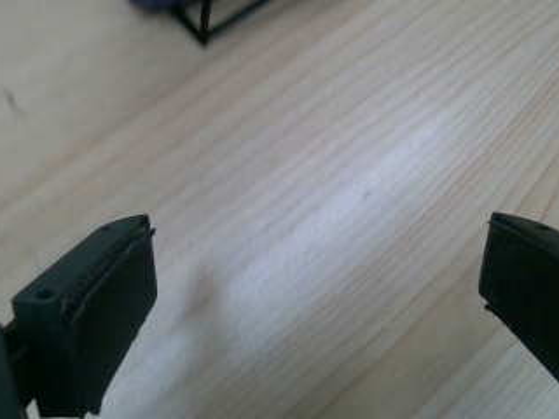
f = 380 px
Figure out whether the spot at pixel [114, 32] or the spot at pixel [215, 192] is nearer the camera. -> the spot at pixel [215, 192]
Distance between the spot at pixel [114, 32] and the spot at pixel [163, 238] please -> approximately 9.7 cm
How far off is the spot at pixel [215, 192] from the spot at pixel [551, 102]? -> approximately 13.1 cm
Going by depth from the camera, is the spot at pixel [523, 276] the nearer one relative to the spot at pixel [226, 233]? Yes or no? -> yes
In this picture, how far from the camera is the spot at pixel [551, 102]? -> approximately 14.4 cm
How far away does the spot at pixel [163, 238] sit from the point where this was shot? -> approximately 13.1 cm
